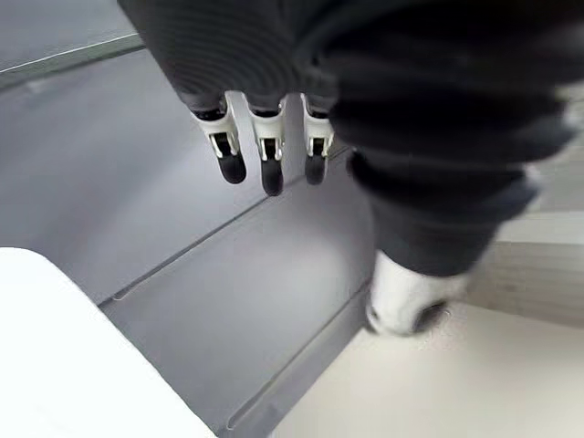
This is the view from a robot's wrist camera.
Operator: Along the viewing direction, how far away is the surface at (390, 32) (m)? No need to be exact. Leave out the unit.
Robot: 0.05
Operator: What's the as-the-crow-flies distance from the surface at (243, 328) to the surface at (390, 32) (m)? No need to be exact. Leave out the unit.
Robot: 1.25
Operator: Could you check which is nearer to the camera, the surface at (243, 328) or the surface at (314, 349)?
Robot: surface at (243, 328)
